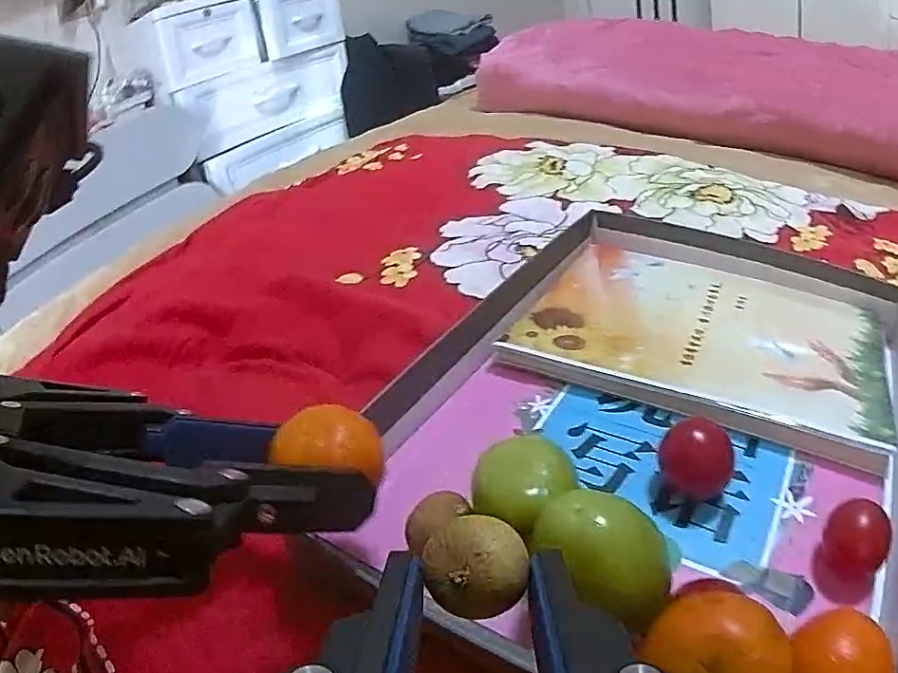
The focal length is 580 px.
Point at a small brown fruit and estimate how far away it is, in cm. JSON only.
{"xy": [477, 560], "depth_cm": 11.4}
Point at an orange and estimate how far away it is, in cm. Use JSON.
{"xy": [720, 642], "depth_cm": 12.5}
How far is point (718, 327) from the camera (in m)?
0.30
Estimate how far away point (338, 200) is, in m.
0.49
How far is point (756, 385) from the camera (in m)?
0.25
